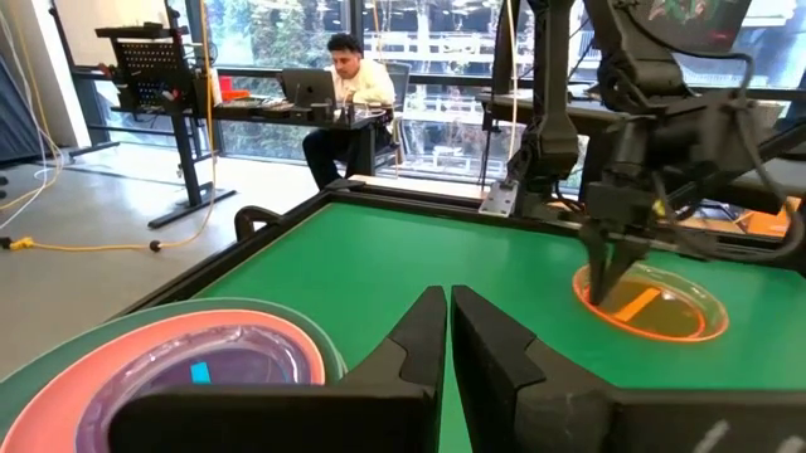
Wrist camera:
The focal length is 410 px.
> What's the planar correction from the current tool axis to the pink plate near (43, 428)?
9.9 inches left, 6.3 inches down
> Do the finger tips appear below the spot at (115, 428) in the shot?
No
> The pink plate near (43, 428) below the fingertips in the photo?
Yes
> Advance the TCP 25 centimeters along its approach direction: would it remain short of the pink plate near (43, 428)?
No
